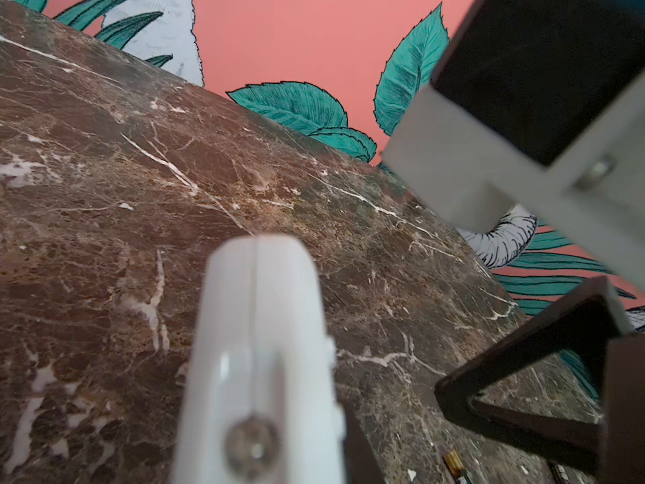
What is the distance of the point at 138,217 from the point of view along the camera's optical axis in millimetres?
236

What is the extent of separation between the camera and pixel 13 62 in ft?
0.841

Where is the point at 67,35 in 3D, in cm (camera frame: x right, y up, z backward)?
(-26.7, 20.2, -32.8)

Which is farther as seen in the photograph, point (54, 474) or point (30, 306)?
point (30, 306)

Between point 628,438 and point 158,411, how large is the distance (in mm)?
175

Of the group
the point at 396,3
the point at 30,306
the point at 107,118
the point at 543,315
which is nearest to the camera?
the point at 543,315

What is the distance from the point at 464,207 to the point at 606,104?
0.027m

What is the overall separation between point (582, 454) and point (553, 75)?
128mm

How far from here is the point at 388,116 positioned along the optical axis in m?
0.671

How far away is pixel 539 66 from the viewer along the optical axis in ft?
0.206

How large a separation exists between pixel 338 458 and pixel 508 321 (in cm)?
56.8

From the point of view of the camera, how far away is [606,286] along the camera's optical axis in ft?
0.391

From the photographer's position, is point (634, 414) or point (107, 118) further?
point (107, 118)

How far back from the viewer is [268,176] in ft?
1.291

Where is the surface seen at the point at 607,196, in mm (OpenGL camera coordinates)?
(53, 8, -68)

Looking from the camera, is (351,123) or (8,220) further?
(351,123)

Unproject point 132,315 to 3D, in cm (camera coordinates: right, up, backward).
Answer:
(-10.9, -3.9, -18.9)

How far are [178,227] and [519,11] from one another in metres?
0.242

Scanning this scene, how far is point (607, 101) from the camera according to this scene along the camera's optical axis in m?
0.060

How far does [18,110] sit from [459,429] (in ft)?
1.368

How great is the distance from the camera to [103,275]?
193mm

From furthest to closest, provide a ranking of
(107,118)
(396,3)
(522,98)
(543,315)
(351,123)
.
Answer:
(351,123) > (396,3) > (107,118) > (543,315) > (522,98)

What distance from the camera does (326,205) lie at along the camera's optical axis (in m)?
0.439
